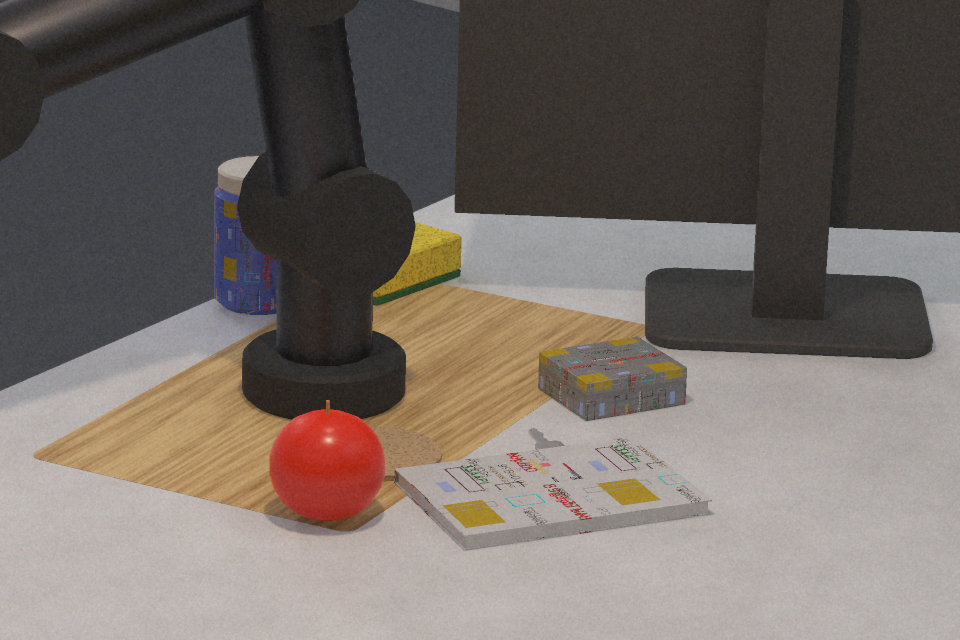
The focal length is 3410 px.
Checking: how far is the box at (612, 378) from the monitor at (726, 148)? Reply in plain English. The direct distance between the box at (612, 378) and the monitor at (726, 148) works out to 0.26 m.
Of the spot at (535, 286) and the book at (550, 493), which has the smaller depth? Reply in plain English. Between the spot at (535, 286) and the book at (550, 493), the one closer to the camera is the book at (550, 493).
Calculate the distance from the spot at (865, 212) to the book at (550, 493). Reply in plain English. A straight line from the spot at (865, 212) to the book at (550, 493) would be 0.47 m long.
